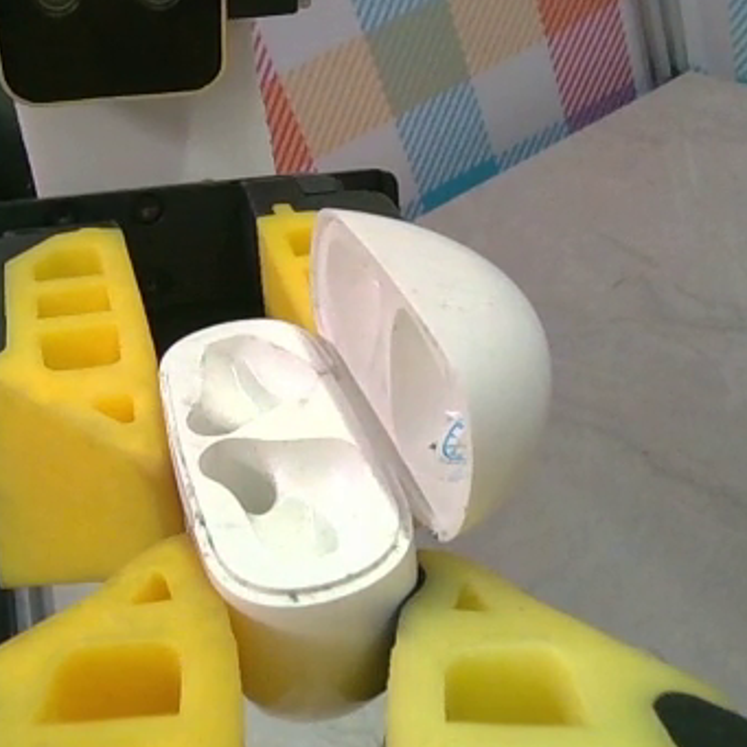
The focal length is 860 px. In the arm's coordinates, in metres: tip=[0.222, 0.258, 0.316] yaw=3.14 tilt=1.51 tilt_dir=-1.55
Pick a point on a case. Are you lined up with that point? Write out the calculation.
Case: pixel (288, 522)
Where the gripper would land if lowered straight down: (312, 607)
Gap right in the image ≈ 0.004 m
Gap up in the image ≈ -0.005 m (measured parallel to the ground, though from here the point appears above the landing spot)
Image right, in the arm's axes = (cos(yaw), sin(yaw)) = (cos(3.14), sin(3.14)) = (-1.000, 0.002)
Image up, in the arm's axes = (-sin(yaw), cos(yaw)) = (-0.002, -1.000)
Move = gap right * image right + gap up * image up = 0.004 * (-1.000, 0.002) + (-0.005) * (-0.002, -1.000) = (-0.004, 0.005) m
New position = tip + move = (0.222, 0.258) + (-0.004, 0.005) = (0.218, 0.263) m
Distance to move = sqrt((-0.004)^2 + 0.005^2) = 0.006 m
Lined up (within 0.02 m)? 0.006 < 0.02, so yes
